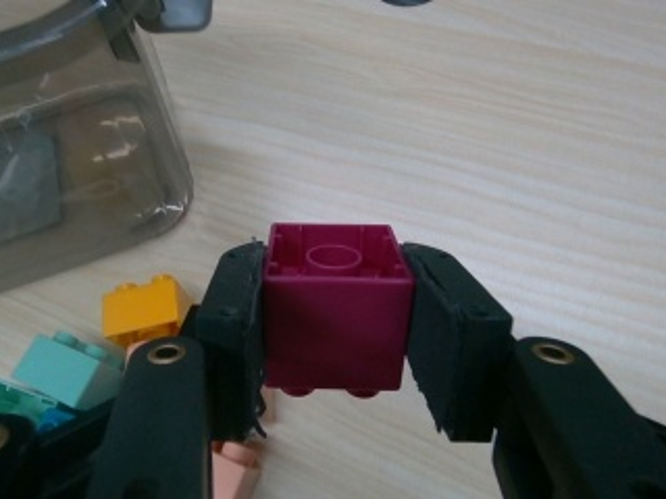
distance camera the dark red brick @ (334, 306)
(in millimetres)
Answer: 89 mm
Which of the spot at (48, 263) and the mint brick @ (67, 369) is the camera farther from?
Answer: the spot at (48, 263)
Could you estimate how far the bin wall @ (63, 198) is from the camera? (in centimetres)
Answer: 23.7 cm
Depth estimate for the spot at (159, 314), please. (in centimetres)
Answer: 17.6 cm
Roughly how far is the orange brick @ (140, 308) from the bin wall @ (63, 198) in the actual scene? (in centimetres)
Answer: 10.6 cm
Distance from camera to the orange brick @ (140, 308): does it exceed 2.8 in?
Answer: yes
